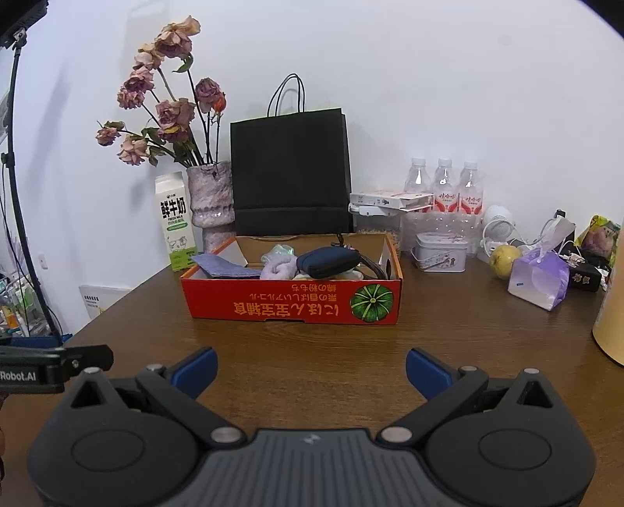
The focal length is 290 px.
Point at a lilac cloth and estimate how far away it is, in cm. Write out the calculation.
Pixel: (282, 266)
Edge pixels: (264, 267), (296, 267)
Apparent size = 296 - 264 = 32 px
True size: about 5.2 cm
Distance from the camera = focal length * true size / apparent size = 290 * 5.2 / 32 = 47.1 cm
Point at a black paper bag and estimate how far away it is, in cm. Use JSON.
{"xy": [291, 175], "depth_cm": 56.1}
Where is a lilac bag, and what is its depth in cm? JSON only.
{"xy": [538, 280], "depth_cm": 38.3}
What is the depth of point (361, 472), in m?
0.044
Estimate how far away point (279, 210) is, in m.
0.597
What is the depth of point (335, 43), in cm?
50.6
